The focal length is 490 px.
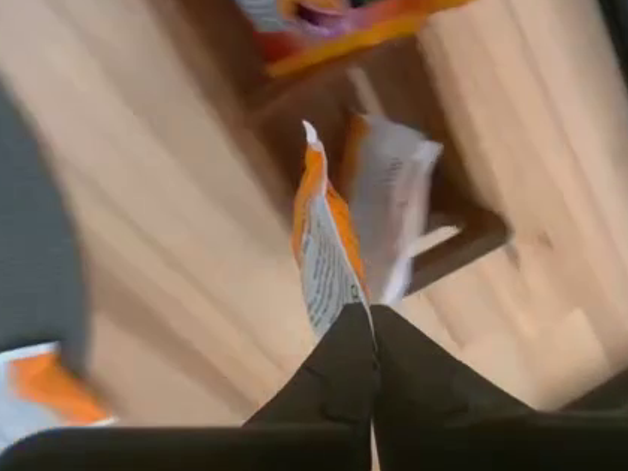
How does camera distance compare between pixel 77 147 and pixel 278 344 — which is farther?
pixel 278 344

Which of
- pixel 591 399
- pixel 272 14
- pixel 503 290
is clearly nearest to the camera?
pixel 272 14

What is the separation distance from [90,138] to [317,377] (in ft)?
0.566

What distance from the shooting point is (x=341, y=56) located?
0.533ft

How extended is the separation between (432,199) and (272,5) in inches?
4.56

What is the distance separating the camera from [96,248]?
0.222 m

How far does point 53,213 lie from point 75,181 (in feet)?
0.057

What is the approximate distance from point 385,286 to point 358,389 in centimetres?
10.0

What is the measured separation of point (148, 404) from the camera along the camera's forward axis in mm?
264

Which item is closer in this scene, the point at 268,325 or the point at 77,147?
the point at 77,147

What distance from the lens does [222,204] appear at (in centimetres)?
22.2

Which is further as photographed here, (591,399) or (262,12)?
(591,399)

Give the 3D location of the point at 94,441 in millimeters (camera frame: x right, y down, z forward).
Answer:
(-15, 15, 34)

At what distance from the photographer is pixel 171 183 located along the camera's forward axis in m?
0.214

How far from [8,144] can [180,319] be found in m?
0.108

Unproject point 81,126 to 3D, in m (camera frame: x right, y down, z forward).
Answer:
(-0.095, -0.045, 0.199)

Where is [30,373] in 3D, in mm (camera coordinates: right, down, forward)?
(-138, 67, 236)

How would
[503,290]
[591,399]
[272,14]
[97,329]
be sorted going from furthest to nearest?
[591,399], [503,290], [97,329], [272,14]

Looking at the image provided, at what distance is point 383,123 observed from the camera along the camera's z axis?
18.5cm

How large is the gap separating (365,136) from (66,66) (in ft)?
0.392

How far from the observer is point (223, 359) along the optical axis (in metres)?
0.259

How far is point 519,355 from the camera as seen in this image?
0.289 metres

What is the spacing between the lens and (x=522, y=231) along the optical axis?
0.824 feet
